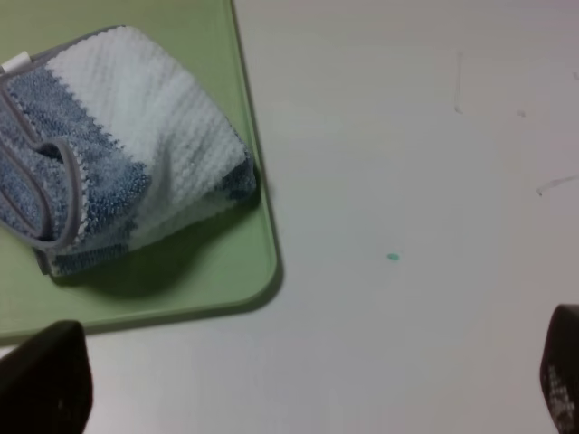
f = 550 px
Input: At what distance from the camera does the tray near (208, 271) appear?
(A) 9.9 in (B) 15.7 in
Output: (B)
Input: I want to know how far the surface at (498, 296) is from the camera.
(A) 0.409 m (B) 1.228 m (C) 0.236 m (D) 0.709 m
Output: (A)
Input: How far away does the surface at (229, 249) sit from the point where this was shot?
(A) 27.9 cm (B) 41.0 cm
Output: (B)
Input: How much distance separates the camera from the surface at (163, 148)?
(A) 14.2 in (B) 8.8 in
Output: (A)
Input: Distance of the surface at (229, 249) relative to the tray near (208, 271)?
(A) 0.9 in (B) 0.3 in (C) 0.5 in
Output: (A)
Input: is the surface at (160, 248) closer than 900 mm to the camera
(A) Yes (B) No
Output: (A)
